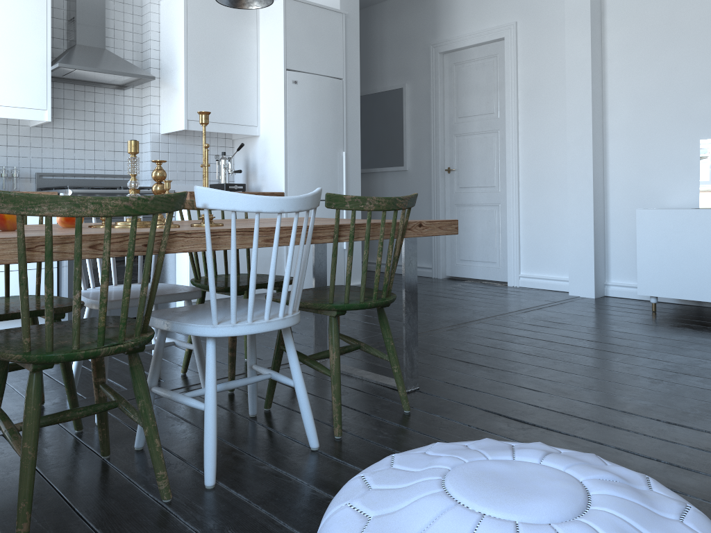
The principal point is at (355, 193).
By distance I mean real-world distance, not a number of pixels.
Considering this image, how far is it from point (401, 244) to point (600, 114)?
3.45m

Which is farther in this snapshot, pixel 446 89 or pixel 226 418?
pixel 446 89

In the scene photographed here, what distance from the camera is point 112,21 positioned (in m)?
4.58

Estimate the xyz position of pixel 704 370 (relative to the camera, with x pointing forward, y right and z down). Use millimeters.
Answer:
(2833, 1617, 819)

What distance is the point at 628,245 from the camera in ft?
16.3

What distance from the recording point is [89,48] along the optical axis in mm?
4217

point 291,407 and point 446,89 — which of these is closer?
point 291,407

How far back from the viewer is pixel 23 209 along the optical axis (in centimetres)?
137

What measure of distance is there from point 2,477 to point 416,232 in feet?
5.09

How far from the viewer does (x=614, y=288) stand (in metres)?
5.03

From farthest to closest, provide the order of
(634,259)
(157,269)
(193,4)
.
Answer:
(634,259) → (193,4) → (157,269)

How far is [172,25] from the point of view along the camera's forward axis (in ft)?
14.9

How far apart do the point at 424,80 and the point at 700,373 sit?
4.36 m

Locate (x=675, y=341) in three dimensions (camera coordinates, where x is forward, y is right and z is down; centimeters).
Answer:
(341, 179, 83)

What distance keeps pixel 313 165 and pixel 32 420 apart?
3427 mm

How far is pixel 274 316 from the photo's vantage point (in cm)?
190

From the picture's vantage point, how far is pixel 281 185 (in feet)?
15.2

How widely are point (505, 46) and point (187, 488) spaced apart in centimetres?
501

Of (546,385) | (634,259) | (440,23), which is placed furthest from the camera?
(440,23)

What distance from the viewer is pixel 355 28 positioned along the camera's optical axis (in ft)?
17.1

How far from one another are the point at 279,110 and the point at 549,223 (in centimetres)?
261

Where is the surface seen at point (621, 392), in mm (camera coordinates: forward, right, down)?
(2518, 1094, 819)
